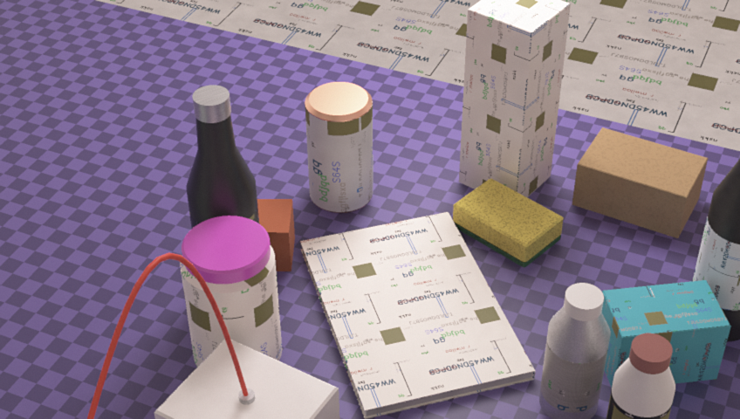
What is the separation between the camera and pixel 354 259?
1118mm

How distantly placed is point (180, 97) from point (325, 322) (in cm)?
41.2

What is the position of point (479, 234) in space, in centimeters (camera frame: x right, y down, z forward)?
(10.8, 2.5, 114.7)

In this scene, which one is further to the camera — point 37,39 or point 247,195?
point 37,39

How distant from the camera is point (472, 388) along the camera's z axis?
1000mm

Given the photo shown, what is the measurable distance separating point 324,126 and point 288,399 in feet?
1.029

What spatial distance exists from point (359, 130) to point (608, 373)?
330 mm

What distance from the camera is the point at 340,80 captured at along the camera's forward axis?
138.0cm

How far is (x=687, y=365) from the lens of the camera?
994 millimetres

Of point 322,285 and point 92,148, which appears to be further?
point 92,148

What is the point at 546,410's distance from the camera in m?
0.980

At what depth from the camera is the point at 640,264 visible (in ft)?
3.695

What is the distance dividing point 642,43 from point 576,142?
62.90 inches

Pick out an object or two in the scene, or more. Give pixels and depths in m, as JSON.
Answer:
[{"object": "book", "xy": [413, 315], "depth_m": 1.059}, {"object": "box", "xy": [639, 182], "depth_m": 1.140}]

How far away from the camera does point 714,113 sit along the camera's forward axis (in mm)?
2557

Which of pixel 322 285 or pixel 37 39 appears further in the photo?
pixel 37 39

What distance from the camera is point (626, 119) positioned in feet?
8.345

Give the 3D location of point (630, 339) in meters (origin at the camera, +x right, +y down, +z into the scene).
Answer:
(0.216, 0.107, 0.963)
